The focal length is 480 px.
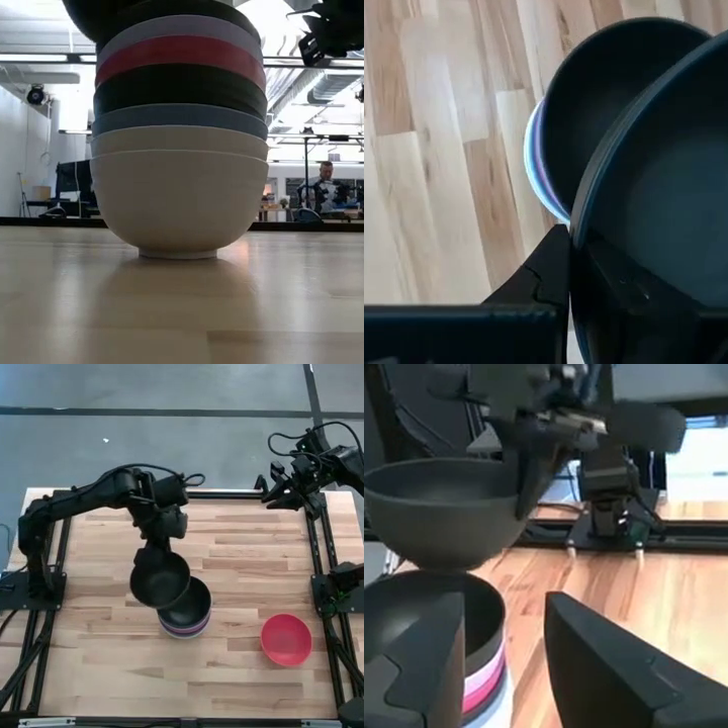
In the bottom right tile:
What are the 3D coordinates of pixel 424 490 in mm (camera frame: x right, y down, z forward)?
(-111, -50, 425)

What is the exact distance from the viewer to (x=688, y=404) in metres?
1.031

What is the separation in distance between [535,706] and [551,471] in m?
0.306

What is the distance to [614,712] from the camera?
0.072m

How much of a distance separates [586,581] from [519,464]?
1.408ft

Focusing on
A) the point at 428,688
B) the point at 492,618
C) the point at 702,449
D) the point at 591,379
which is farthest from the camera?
the point at 702,449

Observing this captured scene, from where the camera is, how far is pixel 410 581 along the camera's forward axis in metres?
0.448

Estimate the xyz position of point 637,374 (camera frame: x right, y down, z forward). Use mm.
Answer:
(222, -425, 1234)

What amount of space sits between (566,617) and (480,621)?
35.5 cm

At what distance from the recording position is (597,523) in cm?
79.9

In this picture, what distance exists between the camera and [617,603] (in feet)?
2.253

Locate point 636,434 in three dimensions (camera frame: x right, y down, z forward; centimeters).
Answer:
(5.9, -7.6, 33.9)

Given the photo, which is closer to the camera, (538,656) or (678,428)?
(678,428)

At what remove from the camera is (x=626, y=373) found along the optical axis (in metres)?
1.277

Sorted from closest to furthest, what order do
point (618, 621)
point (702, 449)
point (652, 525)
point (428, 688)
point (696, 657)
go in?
point (428, 688) → point (696, 657) → point (618, 621) → point (652, 525) → point (702, 449)

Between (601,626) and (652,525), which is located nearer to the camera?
(601,626)

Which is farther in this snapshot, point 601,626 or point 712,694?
point 601,626

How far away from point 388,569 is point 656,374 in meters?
0.806

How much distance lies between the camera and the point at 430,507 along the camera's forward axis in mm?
320

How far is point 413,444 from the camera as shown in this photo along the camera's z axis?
0.814 metres

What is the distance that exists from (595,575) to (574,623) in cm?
66.8

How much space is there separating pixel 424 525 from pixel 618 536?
506mm

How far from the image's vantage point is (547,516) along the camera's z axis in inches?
37.21
